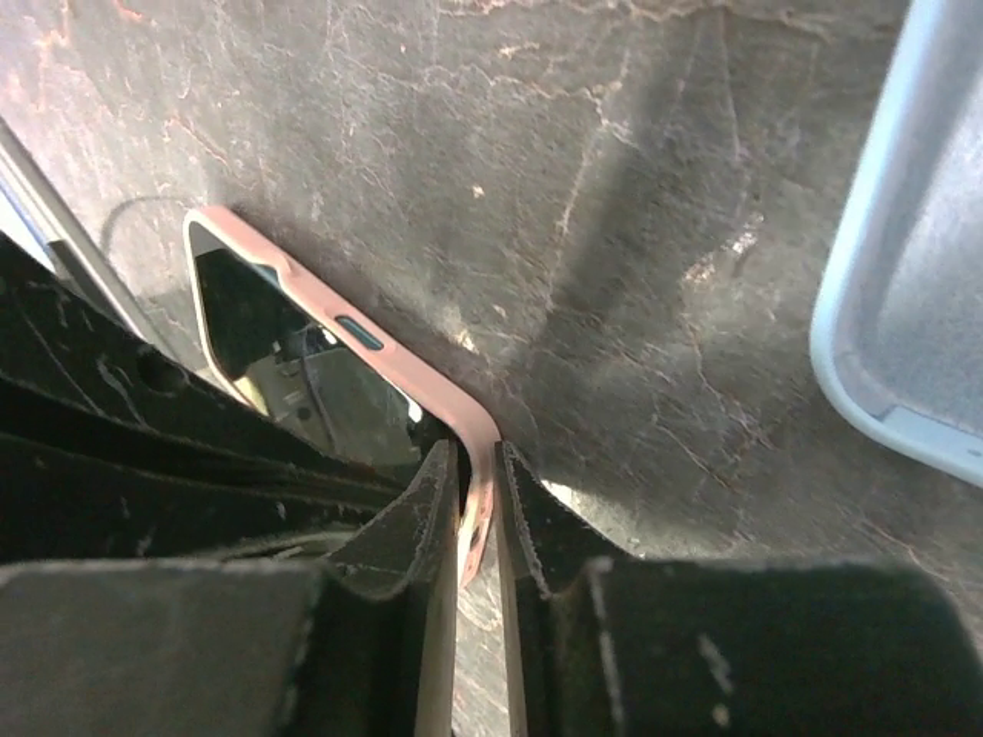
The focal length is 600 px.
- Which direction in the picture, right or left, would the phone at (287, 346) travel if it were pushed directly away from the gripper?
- left
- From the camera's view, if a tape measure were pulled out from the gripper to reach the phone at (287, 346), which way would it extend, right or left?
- left
